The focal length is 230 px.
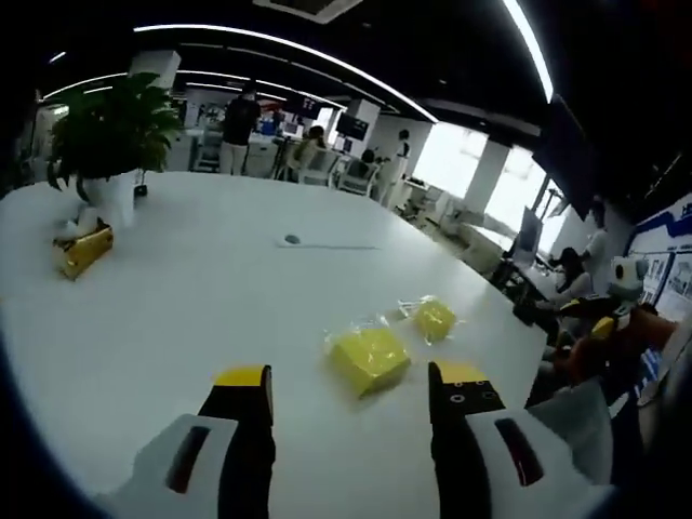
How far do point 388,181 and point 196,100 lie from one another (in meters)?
5.06

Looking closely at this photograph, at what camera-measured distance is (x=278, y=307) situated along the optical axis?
1.120 ft

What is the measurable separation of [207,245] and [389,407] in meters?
0.43

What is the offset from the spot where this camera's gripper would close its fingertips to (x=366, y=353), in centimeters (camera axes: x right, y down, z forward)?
(2.2, 6.6, 14.6)

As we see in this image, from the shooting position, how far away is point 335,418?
215 millimetres

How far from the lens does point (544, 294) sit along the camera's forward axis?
0.64m

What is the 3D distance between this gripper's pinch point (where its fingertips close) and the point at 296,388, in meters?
0.16

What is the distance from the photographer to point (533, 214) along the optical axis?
2.583 ft

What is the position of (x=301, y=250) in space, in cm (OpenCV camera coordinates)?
(-11.4, -2.2, 52.0)

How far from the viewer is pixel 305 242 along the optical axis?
0.56m

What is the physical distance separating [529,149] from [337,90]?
5.51m

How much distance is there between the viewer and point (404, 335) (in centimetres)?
38.4

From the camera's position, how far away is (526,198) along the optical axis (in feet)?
11.55

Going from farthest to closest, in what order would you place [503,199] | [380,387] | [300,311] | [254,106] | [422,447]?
[503,199] → [254,106] → [300,311] → [380,387] → [422,447]

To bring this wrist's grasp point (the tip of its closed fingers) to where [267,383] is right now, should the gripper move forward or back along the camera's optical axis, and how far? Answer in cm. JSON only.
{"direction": "back", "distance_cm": 3.5}

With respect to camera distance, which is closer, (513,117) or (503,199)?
(513,117)

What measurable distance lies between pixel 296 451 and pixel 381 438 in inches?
3.89

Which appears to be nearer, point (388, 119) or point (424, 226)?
point (424, 226)

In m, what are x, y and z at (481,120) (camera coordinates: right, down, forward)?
(2.768, -2.944, 3.591)

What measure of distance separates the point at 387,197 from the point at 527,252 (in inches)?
124.32

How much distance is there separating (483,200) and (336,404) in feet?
16.85

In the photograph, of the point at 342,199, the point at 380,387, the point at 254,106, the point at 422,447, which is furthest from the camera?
the point at 254,106

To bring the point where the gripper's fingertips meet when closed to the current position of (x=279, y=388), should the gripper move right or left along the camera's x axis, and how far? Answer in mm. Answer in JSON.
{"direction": "left", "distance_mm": 80}

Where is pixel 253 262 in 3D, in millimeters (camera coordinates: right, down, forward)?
(-188, 4, 416)

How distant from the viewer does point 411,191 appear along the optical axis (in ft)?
15.15

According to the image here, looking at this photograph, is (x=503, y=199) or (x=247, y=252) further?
(x=503, y=199)

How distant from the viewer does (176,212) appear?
459mm
